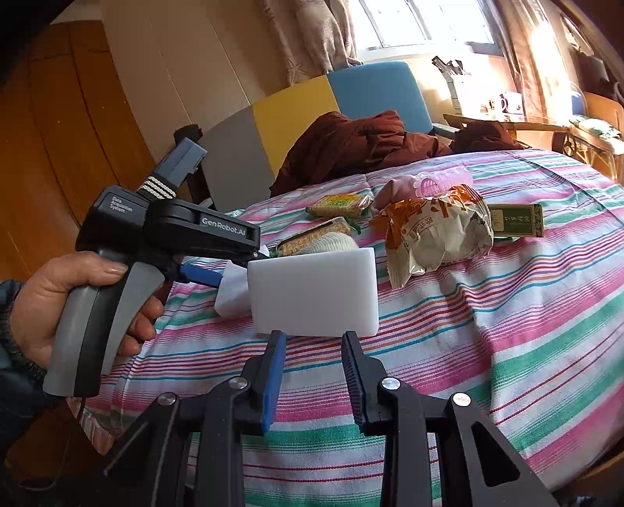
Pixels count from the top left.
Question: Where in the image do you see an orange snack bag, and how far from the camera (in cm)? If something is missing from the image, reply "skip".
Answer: (433, 230), 16.3 cm

